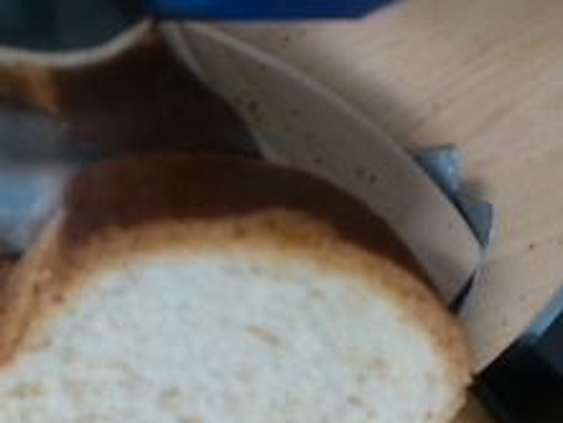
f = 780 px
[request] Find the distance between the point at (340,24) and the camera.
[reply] 13.5 centimeters
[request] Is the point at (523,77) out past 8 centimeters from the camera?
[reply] Yes
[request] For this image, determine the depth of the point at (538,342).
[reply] 18.7 centimeters
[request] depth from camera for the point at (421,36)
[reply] 13.8 centimeters
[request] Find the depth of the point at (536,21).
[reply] 14.1 centimeters
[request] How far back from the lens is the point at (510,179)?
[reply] 15.0 centimeters
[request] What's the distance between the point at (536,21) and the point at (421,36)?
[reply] 2.1 centimeters
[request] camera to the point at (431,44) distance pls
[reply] 13.9 centimeters
